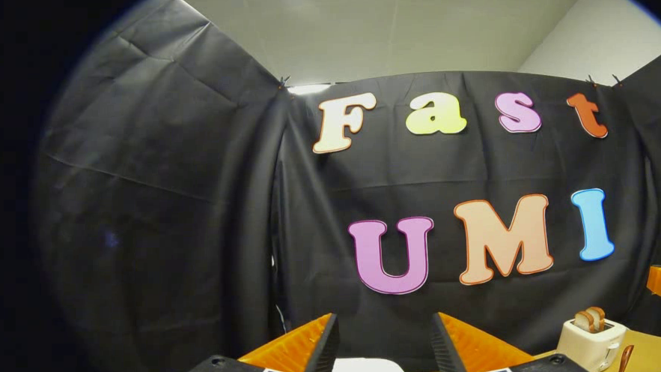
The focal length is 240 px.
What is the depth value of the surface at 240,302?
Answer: 25.8 in
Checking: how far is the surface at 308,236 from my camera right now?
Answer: 34.1 in
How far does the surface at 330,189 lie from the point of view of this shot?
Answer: 36.0 in
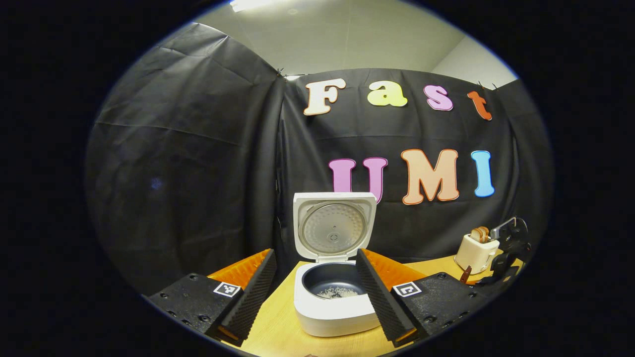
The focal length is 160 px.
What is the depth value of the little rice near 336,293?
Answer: 15.0 in
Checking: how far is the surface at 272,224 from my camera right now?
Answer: 30.4 in
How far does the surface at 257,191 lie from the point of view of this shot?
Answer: 28.3 in
